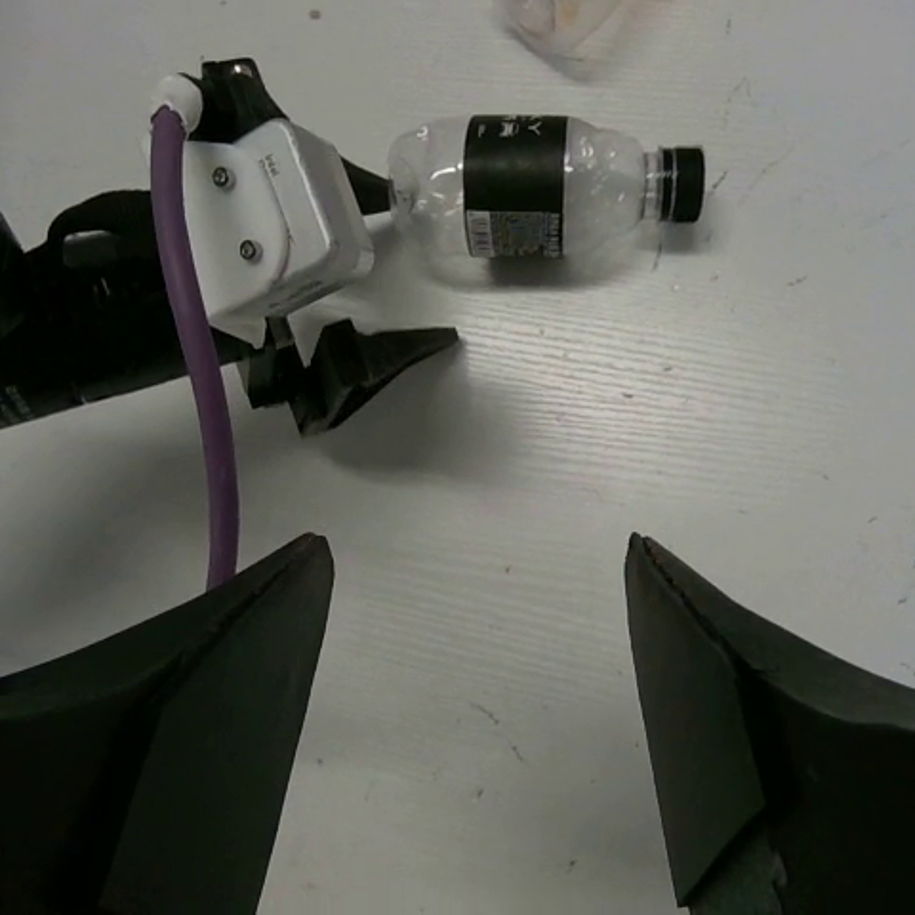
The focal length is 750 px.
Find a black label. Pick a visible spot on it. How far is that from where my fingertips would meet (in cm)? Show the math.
Where the fingertips would meet: pixel (477, 552), depth ≈ 14.9 cm
Black label: pixel (515, 151), depth ≈ 30.5 cm
Ahead = object depth - fingertip depth = 30.5 - 14.9 = 15.6 cm
Right of the fingertips ≈ 0.9 cm
Down from the fingertips ≈ -14.7 cm
Straight-line distance = √(ahead² + right² + down²) = √(15.6² + 0.9² + (-14.7)²) = 21.5 cm
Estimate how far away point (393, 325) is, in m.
0.374
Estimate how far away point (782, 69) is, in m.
0.353
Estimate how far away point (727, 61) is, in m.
0.358
